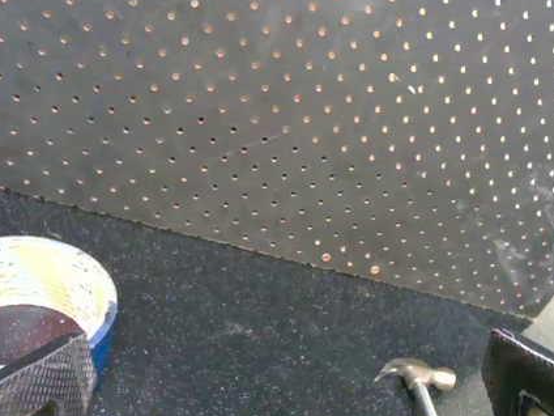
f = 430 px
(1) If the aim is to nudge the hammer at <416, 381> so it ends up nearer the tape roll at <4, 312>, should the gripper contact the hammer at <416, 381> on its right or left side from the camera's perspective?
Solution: right
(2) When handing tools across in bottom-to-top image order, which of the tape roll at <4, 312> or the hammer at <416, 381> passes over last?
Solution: the tape roll
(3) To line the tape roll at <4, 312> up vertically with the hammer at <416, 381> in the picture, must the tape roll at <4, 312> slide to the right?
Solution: yes
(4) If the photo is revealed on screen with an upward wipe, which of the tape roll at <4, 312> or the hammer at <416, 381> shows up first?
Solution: the hammer
